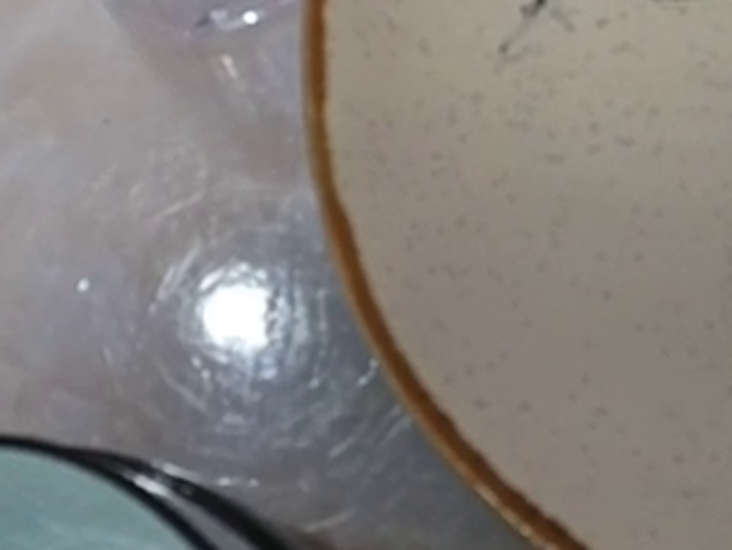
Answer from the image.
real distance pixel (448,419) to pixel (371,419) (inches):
2.7
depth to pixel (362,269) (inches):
6.7
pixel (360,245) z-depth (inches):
6.8
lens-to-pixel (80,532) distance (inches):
6.9
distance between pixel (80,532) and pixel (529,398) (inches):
2.7
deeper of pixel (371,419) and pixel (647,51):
pixel (371,419)
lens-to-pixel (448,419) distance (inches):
6.4
